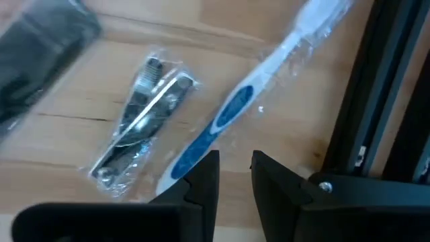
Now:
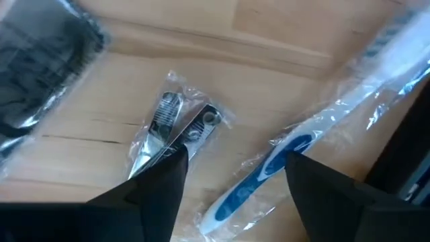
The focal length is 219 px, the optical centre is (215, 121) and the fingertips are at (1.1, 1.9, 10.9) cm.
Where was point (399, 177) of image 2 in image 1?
[349, 142]
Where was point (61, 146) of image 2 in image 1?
[56, 125]
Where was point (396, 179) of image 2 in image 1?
[348, 145]
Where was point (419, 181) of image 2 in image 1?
[365, 143]
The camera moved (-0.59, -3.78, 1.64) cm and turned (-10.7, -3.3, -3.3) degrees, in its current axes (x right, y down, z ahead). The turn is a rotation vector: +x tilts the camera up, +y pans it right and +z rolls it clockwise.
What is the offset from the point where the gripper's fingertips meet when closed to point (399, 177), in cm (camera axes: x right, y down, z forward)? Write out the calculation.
Same point in image 1: (349, 142)
Lens distortion: small
With the camera's turn undone = (349, 142) rotated by (10.7, 3.3, 3.3) degrees = (366, 109)
Disparity in y = 109 - 177 = -68 px
Pixels from centre = 109 - 121 = -12 px
Depth = (focal length · move down - pixels from centre · move ahead) / disparity = (219 · (-3.78) - (-12) · 1.64) / (-68) = (-827.82 - (-19.68)) / (-68) = -808.14 / (-68) = 11.9 cm
Right of the camera = (x - centre x) · depth / focal length = (399 - 215) · 11.9 / 219 = 10.0 cm
Down from the camera = (y - centre y) · depth / focal length = (177 - 121) · 11.9 / 219 = 3.0 cm
From the fingertips = (right, down, depth) - fingertips = (10.0, 3.0, 11.9) - (1.1, 1.9, 10.9) = (8.9, 1.1, 1.0) cm
Between the fingers? no
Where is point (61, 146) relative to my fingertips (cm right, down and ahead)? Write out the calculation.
Same point in image 1: (56, 125)
Lens distortion: small
With the camera's turn undone = (56, 125) rotated by (10.7, 3.3, 3.3) degrees = (73, 76)
Disparity in y = 76 - 146 = -70 px
Pixels from centre = 76 - 121 = -45 px
Depth = (focal length · move down - pixels from centre · move ahead) / disparity = (219 · (-3.78) - (-45) · 1.64) / (-70) = (-827.82 - (-73.8)) / (-70) = -754.02 / (-70) = 10.8 cm
Right of the camera = (x - centre x) · depth / focal length = (61 - 215) · 10.8 / 219 = -7.6 cm
Down from the camera = (y - centre y) · depth / focal length = (146 - 121) · 10.8 / 219 = 1.2 cm
From the fingertips = (right, down, depth) - fingertips = (-7.6, 1.2, 10.8) - (1.1, 1.9, 10.9) = (-8.7, -0.7, -0.1) cm
Between the fingers? no
